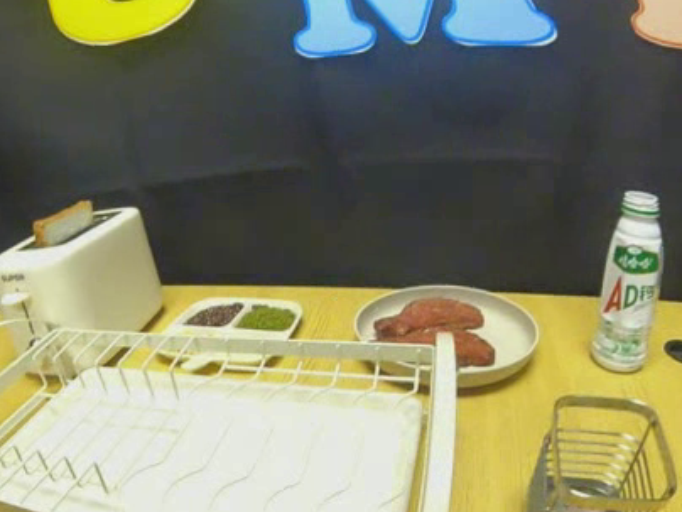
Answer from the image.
How far into the scene is the white divided dish seen at (238, 321), counting from the camera? Measure in millimetres. Number only.
Answer:
636
The white toaster seen at (78, 269) from the green cap seen at (640, 205), distance? Measure in millimetres. Number only.
Answer:
552
How far apart, point to point, are the white divided dish seen at (238, 321) and the spot at pixel (424, 78)? Measure in millimetres. Number only.
Answer:
420
Could you figure out which of the white toaster seen at (78, 269) and the spot at pixel (424, 78) is farther away?
Answer:
spot at pixel (424, 78)
Which is farther out, the spot at pixel (441, 470) or the green cap seen at (640, 205)?
Answer:
green cap seen at (640, 205)
